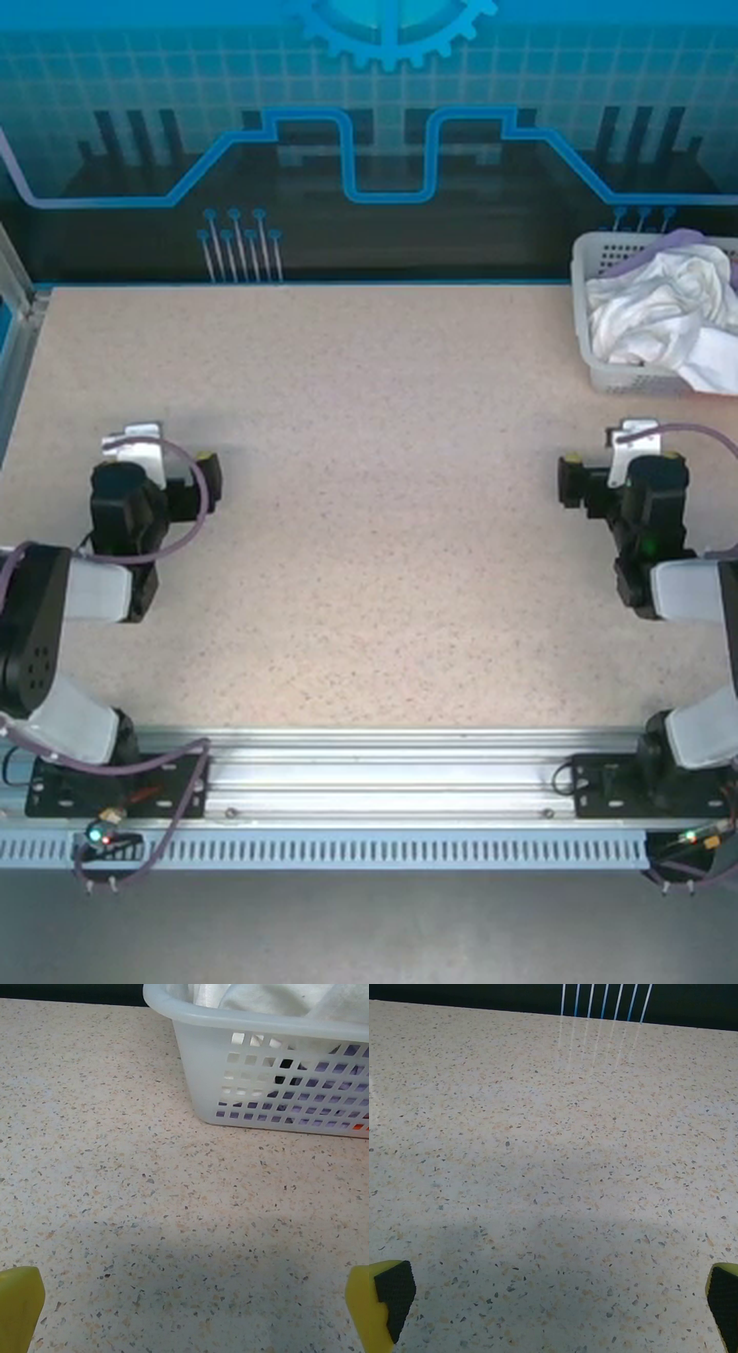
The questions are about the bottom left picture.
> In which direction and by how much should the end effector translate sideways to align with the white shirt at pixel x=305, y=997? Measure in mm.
right by 58
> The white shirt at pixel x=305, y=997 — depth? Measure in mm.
156
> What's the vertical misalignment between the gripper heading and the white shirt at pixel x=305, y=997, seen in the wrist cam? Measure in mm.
up by 82
